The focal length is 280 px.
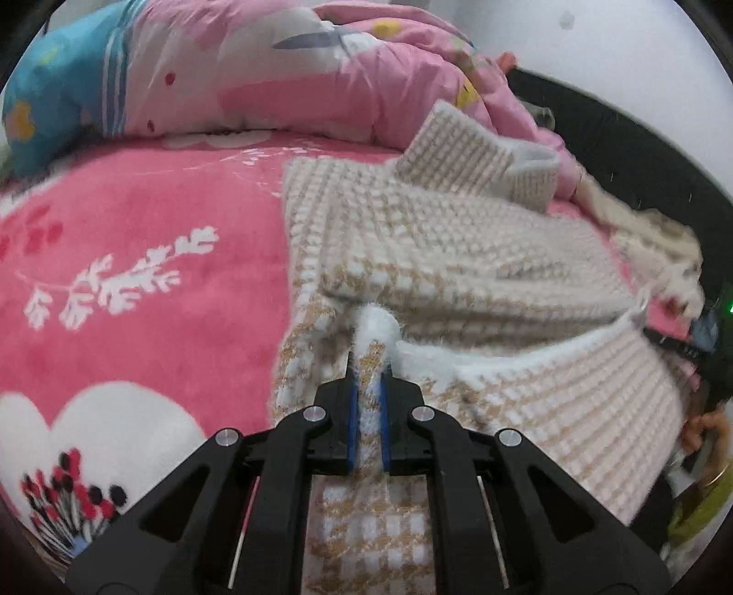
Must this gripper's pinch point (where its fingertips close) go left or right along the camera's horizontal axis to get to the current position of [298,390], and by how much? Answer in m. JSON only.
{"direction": "left", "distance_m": 0.032}

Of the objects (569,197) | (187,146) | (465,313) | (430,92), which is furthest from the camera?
(569,197)

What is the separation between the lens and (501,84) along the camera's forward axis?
15.95 inches

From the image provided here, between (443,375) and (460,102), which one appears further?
(460,102)

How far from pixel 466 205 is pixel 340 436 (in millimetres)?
237

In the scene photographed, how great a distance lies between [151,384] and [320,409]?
0.342ft

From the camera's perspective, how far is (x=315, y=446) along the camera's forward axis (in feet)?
0.23

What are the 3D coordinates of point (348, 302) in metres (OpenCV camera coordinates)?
(-0.010, 0.005, 0.148)

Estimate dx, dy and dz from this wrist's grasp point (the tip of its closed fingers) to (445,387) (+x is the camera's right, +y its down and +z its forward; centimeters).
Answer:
(3.9, 1.3, 0.2)

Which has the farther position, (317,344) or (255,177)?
(255,177)

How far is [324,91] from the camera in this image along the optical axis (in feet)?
1.07

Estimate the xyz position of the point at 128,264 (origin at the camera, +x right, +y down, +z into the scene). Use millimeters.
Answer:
(-180, -22, 153)

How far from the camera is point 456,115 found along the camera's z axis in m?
0.28

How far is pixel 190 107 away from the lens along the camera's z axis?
292mm

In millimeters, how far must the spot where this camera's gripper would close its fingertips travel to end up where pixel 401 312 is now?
38

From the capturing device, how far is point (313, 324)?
13.6 centimetres

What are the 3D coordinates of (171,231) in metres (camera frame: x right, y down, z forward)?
(-0.160, -0.050, 0.184)

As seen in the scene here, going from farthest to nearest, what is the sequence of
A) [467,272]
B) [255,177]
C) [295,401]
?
[255,177] > [467,272] > [295,401]

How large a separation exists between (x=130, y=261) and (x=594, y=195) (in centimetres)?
85.0

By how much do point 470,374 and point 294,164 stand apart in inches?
9.14

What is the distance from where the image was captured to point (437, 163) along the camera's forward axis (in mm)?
299

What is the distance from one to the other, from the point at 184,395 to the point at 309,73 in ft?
1.32

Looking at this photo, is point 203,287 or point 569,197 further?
point 569,197

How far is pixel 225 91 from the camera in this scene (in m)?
0.29

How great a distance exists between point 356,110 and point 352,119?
0.054ft

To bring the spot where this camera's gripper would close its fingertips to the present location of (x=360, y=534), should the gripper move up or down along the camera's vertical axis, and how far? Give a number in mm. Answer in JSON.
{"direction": "down", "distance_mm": 51}

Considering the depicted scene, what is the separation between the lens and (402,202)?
0.22 m
